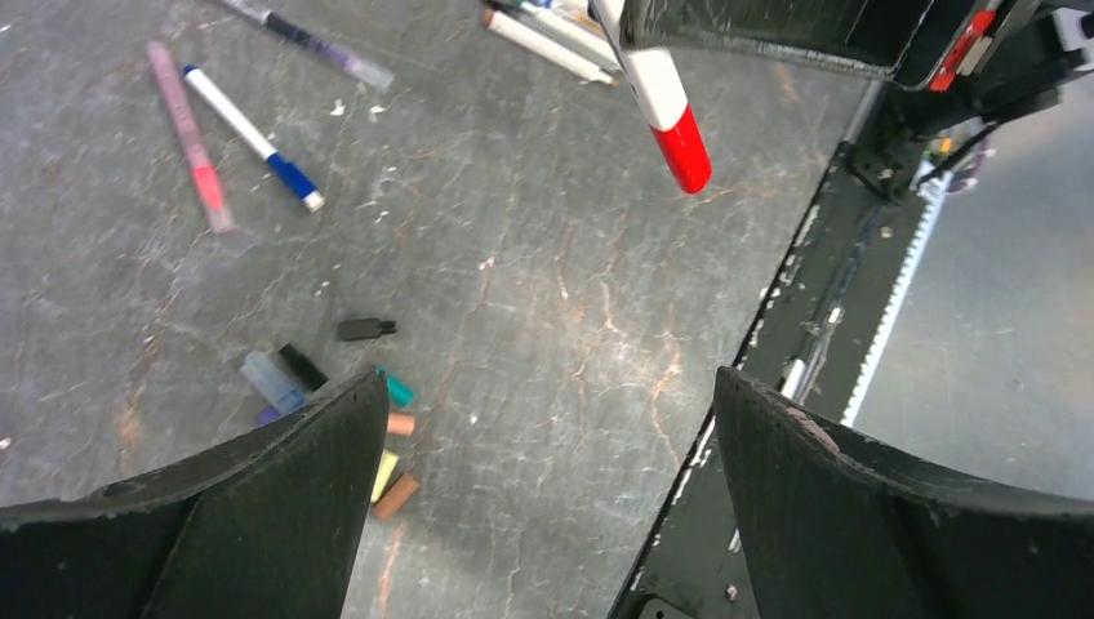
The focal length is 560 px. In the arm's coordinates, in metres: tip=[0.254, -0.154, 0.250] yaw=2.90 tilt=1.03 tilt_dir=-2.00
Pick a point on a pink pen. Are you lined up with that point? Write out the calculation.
Pink pen: pixel (207, 181)
Where the gripper would land, going straight down: (446, 380)
Gap right in the picture: about -0.147 m
Gap up in the picture: about 0.120 m
Picture right, in the arm's axes = (cos(yaw), sin(yaw)) = (cos(2.90), sin(2.90)) = (-0.971, 0.239)
Picture up, in the arm's axes = (-sin(yaw), cos(yaw)) = (-0.239, -0.971)
Move = gap right * picture right + gap up * picture up = -0.147 * (-0.971, 0.239) + 0.120 * (-0.239, -0.971) = (0.114, -0.152) m
Goal = tip + move = (0.254, -0.154) + (0.114, -0.152) = (0.368, -0.306) m
Length of the move = sqrt(0.114^2 + (-0.152)^2) = 0.190 m
Lined up (within 0.02 m)? 0.190 >= 0.02, so no
